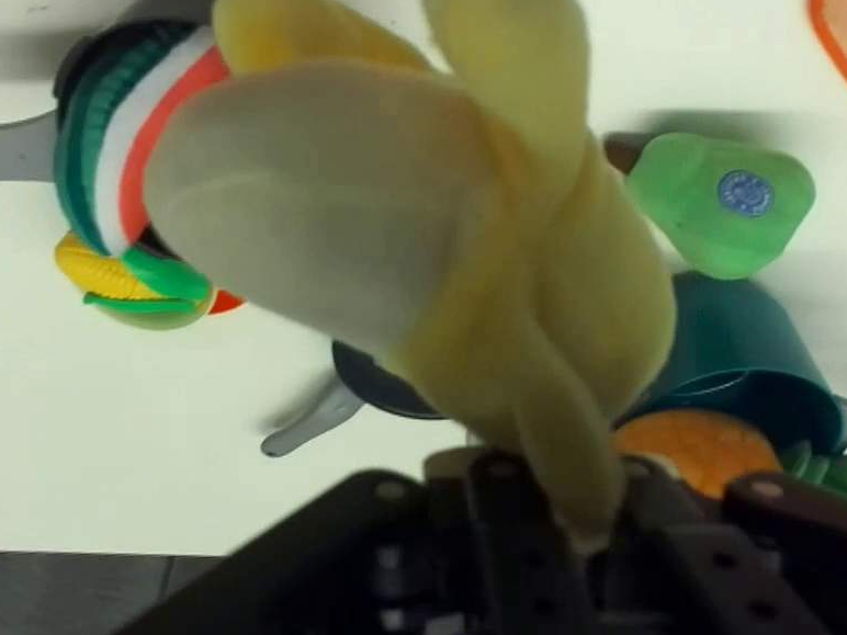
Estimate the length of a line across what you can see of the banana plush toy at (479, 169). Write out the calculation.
Real size ≈ 6.2 cm
Edge pixels: (354, 345), (584, 24)
Size in pixels = √((584 - 354)² + (345 - 24)²) = 395 px
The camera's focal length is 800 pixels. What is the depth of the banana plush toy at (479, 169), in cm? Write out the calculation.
Distance from the camera = focal length · real size / size in pixels = 800 · 6.2 / 395 = 12.6 cm
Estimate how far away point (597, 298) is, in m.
0.132
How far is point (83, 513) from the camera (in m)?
0.655
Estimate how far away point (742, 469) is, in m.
0.377
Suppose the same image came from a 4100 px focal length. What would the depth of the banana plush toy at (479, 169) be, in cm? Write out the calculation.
Distance from the camera = focal length · real size / size in pixels = 4100 · 6.2 / 395 = 64.4 cm
